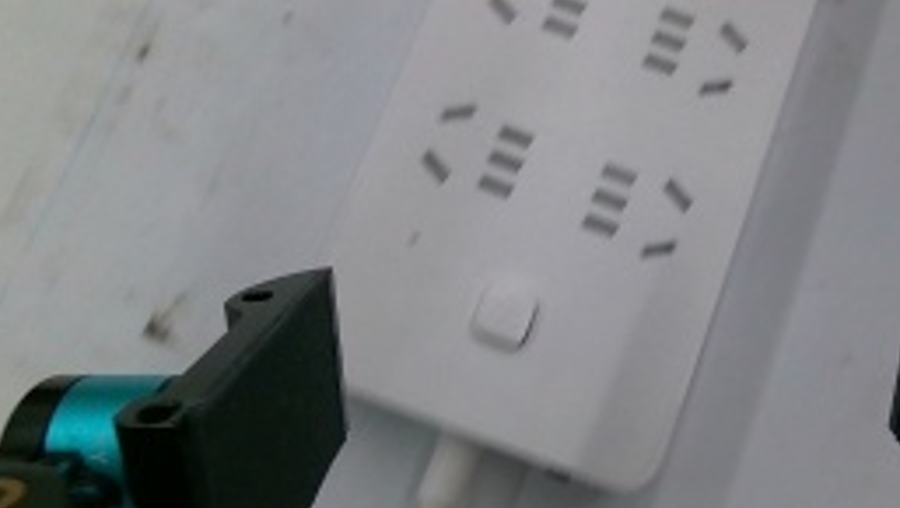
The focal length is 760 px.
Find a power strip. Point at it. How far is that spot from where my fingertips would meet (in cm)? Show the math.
Where the fingertips would meet: pixel (618, 355), depth ≈ 11.4 cm
Power strip: pixel (544, 211), depth ≈ 17.1 cm
Ahead = object depth - fingertip depth = 17.1 - 11.4 = 5.7 cm
Right of the fingertips ≈ -1.2 cm
Down from the fingertips ≈ -2.8 cm
Total distance = √(ahead² + right² + down²) = √(5.7² + (-1.2)² + (-2.8)²) = 6.5 cm
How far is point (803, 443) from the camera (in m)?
0.20
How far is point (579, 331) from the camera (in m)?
0.17
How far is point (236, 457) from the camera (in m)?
0.07
